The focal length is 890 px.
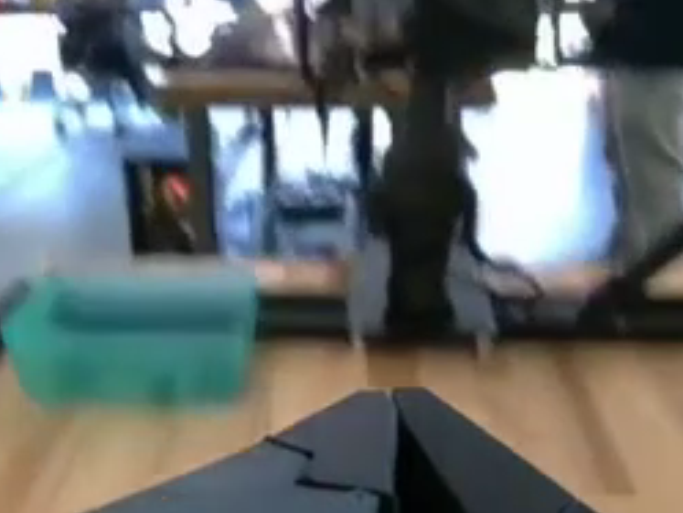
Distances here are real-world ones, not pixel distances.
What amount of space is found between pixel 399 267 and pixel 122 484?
0.308 meters

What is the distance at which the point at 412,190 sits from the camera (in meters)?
0.744

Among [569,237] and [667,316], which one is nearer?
[667,316]

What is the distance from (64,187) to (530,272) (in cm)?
371.0

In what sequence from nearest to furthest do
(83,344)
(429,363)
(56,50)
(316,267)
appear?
1. (83,344)
2. (429,363)
3. (316,267)
4. (56,50)

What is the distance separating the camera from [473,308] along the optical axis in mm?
782

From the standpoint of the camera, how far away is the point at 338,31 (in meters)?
0.466

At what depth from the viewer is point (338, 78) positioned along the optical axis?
0.475m

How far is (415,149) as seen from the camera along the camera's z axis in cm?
72.8

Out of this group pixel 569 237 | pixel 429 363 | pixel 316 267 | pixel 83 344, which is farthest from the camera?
pixel 569 237

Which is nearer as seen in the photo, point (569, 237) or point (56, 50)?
point (569, 237)

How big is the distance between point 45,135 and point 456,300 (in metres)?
4.672

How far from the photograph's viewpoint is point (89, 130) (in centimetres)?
493.9

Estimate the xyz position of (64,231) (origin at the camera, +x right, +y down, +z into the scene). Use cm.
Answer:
(-114.6, -10.1, 362.0)

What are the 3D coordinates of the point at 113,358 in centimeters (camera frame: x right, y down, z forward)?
(-17.4, 7.7, 67.0)

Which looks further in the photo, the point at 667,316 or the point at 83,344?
the point at 667,316

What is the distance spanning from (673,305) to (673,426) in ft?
0.594

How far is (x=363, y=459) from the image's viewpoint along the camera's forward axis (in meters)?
0.084

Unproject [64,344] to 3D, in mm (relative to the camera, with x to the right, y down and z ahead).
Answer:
(-211, 67, 665)

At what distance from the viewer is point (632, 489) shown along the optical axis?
58.0 centimetres

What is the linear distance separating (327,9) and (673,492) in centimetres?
37.4

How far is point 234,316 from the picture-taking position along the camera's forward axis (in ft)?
2.480
